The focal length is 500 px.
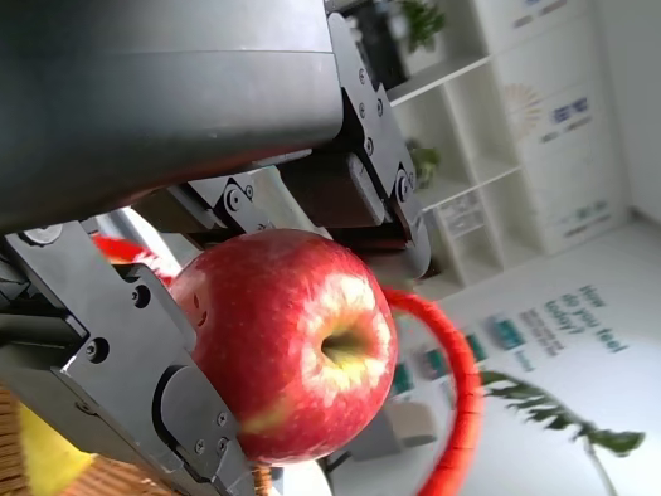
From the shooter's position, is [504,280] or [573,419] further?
[504,280]

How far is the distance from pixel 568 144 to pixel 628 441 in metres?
2.431

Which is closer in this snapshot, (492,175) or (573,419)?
(573,419)

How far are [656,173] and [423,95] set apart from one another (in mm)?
1670

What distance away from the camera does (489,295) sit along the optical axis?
388.1 cm

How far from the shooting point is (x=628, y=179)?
3659 millimetres

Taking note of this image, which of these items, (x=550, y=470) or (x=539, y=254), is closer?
(x=550, y=470)

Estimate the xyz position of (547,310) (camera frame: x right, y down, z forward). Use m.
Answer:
(1.523, 0.439, 3.459)

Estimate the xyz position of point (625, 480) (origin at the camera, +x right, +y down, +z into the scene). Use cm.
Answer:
(142.5, 112.4, 232.0)

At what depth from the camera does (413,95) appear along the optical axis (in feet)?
11.090

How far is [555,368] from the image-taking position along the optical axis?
3031mm

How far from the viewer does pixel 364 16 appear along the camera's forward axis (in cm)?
330.9

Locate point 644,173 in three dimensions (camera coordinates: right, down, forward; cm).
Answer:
(217.9, -52.2, 342.9)

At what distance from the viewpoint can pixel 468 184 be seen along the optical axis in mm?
3819

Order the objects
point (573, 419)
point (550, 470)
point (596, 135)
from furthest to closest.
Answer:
point (596, 135) → point (550, 470) → point (573, 419)

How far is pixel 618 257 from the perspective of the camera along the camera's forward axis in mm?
3539

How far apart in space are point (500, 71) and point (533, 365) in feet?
6.342

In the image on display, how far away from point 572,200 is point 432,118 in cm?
122.4

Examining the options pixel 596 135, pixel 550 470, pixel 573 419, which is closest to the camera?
pixel 573 419

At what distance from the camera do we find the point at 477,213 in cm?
395.1

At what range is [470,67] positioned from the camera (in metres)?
3.303

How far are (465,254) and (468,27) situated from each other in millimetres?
1751

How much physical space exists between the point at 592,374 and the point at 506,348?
0.594 m
